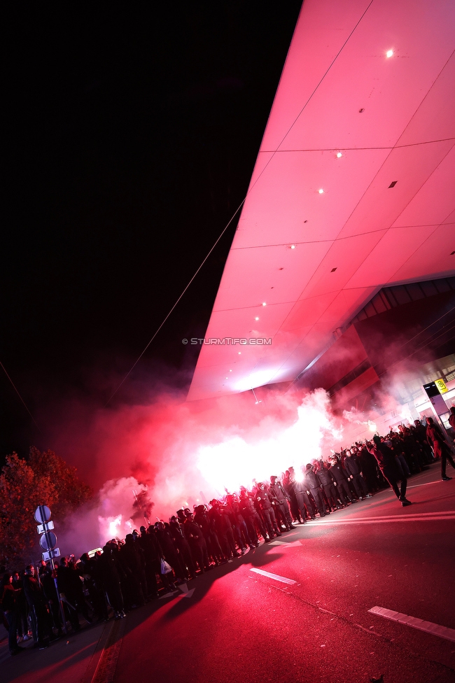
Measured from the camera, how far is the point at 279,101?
7.88 m

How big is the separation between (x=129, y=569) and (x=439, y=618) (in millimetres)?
8675

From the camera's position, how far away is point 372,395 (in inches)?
888

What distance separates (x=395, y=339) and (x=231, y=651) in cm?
1873

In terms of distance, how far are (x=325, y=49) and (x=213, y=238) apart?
507 centimetres

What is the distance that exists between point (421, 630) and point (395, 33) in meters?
9.62

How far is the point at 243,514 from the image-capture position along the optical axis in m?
11.4

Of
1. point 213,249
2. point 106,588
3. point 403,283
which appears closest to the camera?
point 106,588

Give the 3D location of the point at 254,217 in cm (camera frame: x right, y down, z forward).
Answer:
(76, -349, 1088)

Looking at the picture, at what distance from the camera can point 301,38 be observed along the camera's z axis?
6957 millimetres

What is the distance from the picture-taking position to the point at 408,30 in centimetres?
760

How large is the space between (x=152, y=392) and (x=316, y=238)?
54.5 ft

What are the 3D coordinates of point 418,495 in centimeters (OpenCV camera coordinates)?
(415, 335, 839)

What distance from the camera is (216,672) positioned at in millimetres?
3719

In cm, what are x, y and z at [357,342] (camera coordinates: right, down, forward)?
(742, 6, 2202)

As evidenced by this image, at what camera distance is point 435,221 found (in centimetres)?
1492

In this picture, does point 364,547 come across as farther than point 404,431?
No

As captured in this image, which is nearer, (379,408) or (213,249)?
(213,249)

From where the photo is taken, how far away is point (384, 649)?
2916mm

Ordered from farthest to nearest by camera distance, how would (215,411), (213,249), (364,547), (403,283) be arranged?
(215,411)
(403,283)
(213,249)
(364,547)

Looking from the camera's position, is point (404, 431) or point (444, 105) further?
point (404, 431)

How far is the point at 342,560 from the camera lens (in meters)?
5.54

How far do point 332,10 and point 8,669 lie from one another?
13.9 meters
